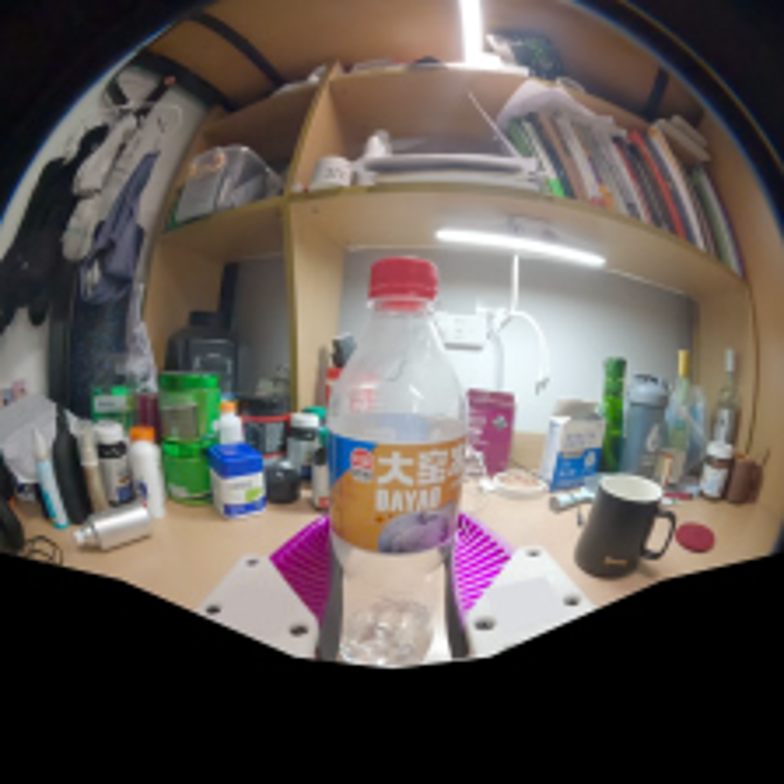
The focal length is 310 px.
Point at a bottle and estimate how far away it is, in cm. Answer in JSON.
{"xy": [397, 418], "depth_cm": 9.2}
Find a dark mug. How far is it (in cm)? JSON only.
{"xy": [624, 509], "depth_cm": 21.6}
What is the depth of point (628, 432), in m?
0.45
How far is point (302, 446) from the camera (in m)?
0.48
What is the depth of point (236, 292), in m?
0.86
